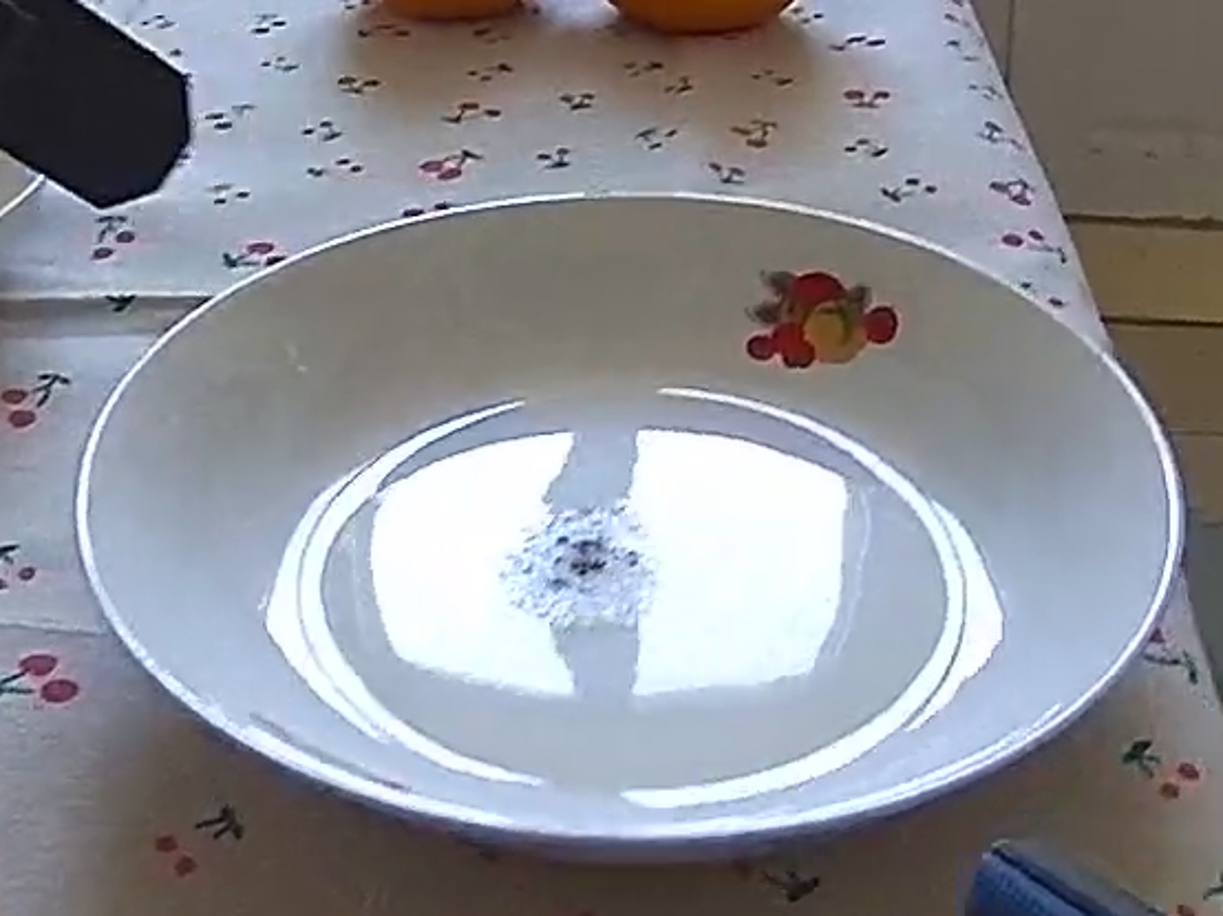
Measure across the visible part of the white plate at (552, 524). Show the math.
Physical size ~ 16.8 cm
Opposite edges: (80, 527), (1179, 527)
Apparent size = 1179 - 80 = 1099 px
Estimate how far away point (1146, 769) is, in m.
0.24
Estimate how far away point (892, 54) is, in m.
0.48
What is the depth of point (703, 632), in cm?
26.6
